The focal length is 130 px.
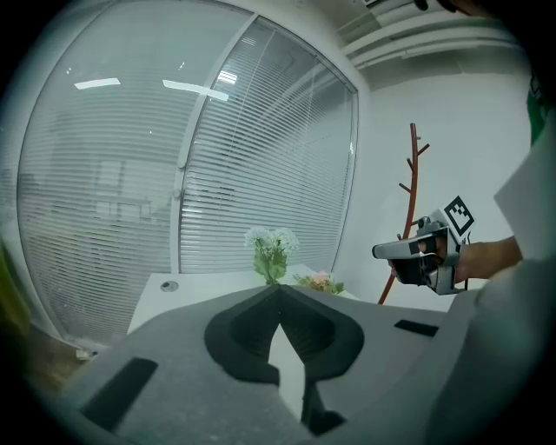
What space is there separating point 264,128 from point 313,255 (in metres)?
0.831

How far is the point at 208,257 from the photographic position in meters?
0.533

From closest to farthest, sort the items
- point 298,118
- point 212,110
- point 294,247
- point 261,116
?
1. point 294,247
2. point 212,110
3. point 261,116
4. point 298,118

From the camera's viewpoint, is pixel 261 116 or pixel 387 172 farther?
pixel 387 172

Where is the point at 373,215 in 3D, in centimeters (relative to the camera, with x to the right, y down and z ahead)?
(69.1, -3.8, 83.7)

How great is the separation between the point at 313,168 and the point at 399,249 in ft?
2.313

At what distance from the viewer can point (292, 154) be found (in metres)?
0.665

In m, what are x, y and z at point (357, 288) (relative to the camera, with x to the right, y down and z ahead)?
(0.612, 0.525, 0.859)

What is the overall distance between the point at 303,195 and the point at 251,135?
0.431 m

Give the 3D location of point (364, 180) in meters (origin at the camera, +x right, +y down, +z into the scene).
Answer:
(0.673, -0.320, 0.895)

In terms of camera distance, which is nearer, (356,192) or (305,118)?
(305,118)

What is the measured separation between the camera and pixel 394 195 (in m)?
0.722

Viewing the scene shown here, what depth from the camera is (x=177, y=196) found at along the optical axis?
1.363ft

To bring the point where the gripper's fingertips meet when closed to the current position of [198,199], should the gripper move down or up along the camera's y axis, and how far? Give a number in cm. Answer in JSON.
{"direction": "up", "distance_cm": 14.1}

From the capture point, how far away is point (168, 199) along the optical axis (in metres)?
0.407

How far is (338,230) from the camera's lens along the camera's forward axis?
1017 millimetres

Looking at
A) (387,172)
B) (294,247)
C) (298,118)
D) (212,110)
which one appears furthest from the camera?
(387,172)

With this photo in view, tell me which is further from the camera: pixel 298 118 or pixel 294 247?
pixel 298 118

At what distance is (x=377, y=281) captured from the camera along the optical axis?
0.755 metres

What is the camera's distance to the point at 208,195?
0.497 metres

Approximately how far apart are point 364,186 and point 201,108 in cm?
111.4

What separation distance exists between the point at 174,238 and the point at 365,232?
114.5 cm

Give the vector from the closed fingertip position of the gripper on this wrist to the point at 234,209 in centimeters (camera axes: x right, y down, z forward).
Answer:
(-20.3, -10.4, 45.3)

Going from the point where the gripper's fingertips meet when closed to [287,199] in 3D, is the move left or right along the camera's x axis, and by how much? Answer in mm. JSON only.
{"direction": "right", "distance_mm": 45}

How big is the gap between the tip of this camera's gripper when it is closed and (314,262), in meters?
0.888

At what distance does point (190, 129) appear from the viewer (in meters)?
0.382

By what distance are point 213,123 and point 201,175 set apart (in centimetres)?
22.5
